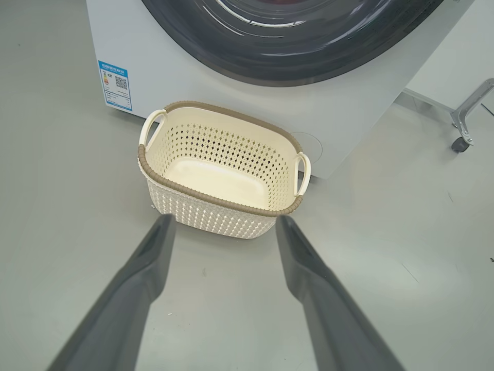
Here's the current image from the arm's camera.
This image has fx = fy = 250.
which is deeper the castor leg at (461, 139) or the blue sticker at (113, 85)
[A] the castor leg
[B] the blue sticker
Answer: A
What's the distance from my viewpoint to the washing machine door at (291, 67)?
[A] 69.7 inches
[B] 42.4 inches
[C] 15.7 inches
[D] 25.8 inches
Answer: C
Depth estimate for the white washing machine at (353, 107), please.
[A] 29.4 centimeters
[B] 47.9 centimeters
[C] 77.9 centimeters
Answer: B
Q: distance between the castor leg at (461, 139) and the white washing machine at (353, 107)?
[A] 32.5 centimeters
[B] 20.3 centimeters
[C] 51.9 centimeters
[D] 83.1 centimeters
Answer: D
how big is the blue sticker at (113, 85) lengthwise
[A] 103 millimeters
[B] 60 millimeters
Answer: A
